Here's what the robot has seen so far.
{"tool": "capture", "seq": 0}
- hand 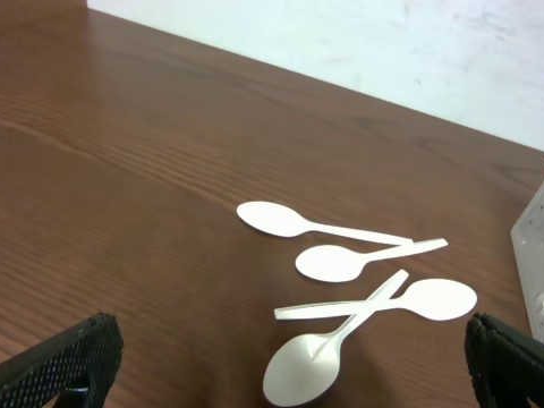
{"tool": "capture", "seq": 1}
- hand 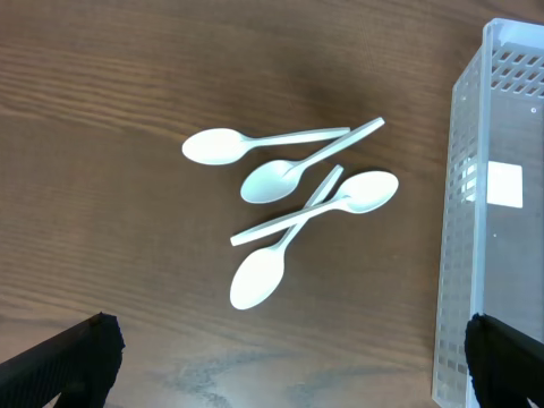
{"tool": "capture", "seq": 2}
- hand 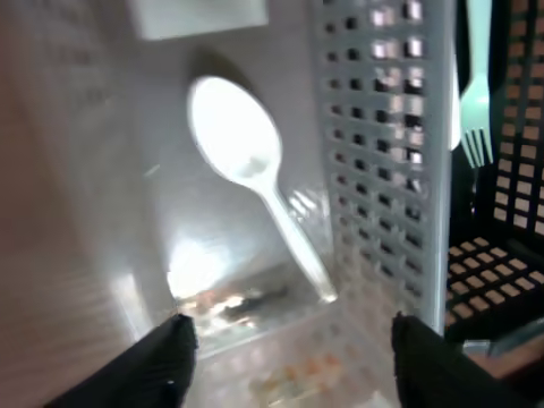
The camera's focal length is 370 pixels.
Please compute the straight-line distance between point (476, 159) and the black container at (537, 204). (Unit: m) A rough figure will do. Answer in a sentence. That's roughly 0.05 m.
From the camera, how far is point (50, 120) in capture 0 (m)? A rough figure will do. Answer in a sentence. That's 0.40 m.
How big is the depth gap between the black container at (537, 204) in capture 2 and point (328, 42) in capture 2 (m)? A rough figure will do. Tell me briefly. 0.04 m farther.
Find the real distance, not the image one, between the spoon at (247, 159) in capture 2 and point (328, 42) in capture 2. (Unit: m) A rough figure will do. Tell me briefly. Roughly 0.07 m.
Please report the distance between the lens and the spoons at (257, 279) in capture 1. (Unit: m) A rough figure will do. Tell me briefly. 0.34 m, roughly.
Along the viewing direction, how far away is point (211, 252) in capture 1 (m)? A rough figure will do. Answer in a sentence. It's roughly 0.35 m from the lens.
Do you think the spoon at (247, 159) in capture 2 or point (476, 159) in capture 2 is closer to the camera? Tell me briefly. Should be the spoon at (247, 159) in capture 2.
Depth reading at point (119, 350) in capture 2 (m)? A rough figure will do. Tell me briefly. Estimated at 0.22 m.
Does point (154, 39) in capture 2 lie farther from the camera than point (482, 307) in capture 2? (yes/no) no
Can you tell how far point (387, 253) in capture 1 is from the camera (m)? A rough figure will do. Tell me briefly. About 0.35 m from the camera.
